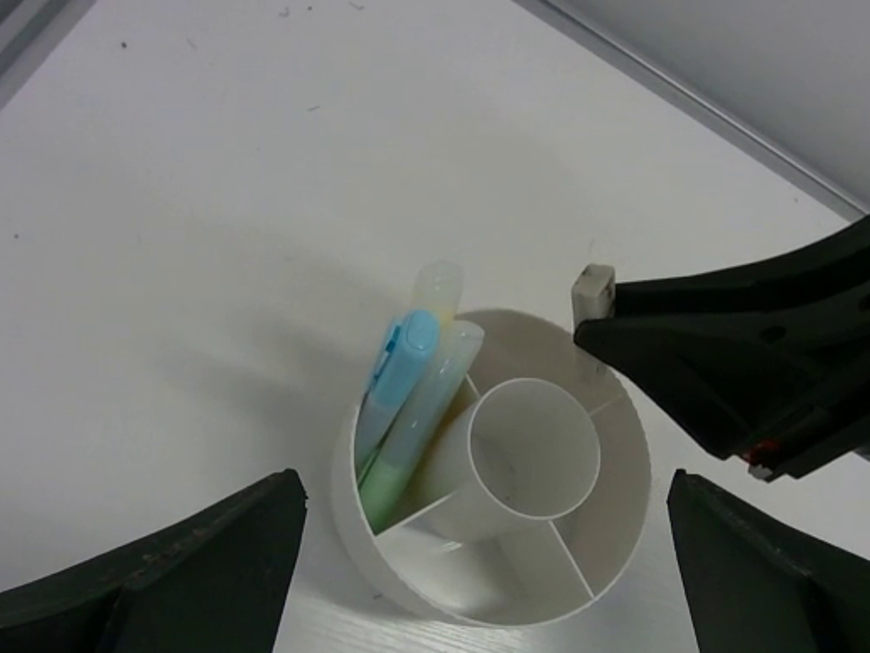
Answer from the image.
Operator: Does the white divided bowl at column 528, row 577 appear on the right-hand side relative to the gripper? Answer yes or no.
Robot: Yes
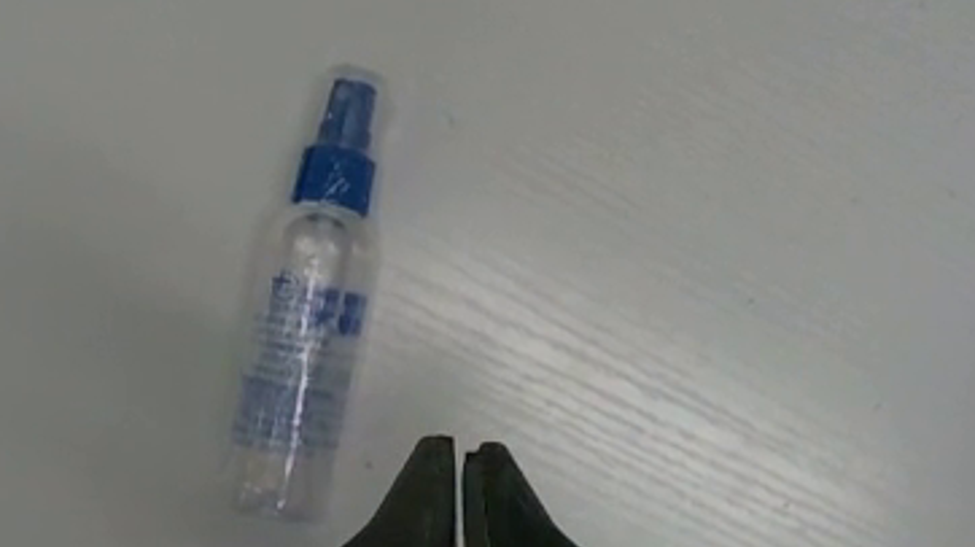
Operator: Does the blue-capped bottle at column 311, row 292 appear on the right-hand side relative to the gripper? Answer yes or no.
Robot: No
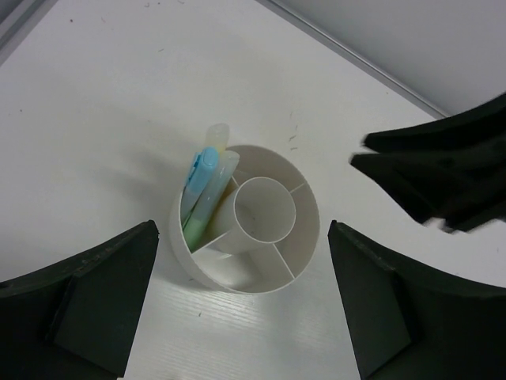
Operator: Does the white divided bowl at column 266, row 269 appear on the right-hand side relative to the gripper? Answer yes or no.
Robot: Yes
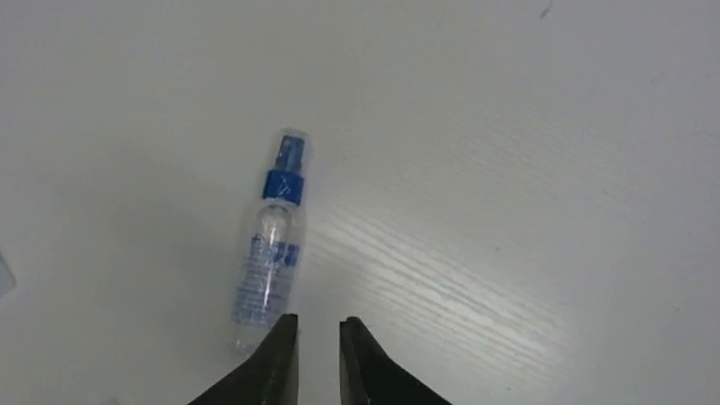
Operator: Does the blue-capped bottle at column 272, row 249 appear on the right-hand side relative to the gripper? Answer yes or no.
Robot: No
